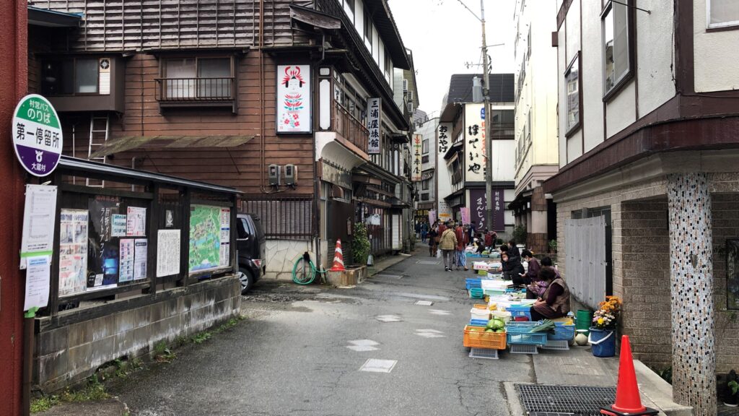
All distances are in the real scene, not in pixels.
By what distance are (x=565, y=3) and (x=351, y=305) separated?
8228mm

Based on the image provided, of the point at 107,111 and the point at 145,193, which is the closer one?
the point at 145,193

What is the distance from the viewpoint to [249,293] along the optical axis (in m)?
15.1

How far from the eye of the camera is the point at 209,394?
21.5ft

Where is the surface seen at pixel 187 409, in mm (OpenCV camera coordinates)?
(-1867, 2066, 6043)

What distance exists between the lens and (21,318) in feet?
16.4

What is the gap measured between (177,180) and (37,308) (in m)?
3.73

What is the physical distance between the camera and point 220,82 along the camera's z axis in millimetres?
17719

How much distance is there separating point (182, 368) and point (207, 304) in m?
2.28

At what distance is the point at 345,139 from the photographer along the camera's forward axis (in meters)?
19.2

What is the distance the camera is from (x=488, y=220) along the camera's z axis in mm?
27047

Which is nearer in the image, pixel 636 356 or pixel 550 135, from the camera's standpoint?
pixel 636 356

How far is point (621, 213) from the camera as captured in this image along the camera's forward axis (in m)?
8.38

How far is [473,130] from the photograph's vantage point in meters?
47.0

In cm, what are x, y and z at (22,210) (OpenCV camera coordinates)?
(-292, 2, 496)

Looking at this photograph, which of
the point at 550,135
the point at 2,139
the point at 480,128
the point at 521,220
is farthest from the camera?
the point at 480,128

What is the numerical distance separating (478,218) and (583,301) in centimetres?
3680

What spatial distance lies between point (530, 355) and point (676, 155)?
4.02 metres

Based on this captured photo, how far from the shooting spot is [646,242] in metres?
8.23

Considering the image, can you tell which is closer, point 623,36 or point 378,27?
point 623,36

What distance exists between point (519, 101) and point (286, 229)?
22.4m

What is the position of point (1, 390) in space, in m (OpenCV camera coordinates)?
(-2.96, 1.46, 4.74)

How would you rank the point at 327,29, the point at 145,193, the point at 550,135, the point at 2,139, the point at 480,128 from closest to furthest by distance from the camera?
the point at 2,139 < the point at 145,193 < the point at 327,29 < the point at 550,135 < the point at 480,128
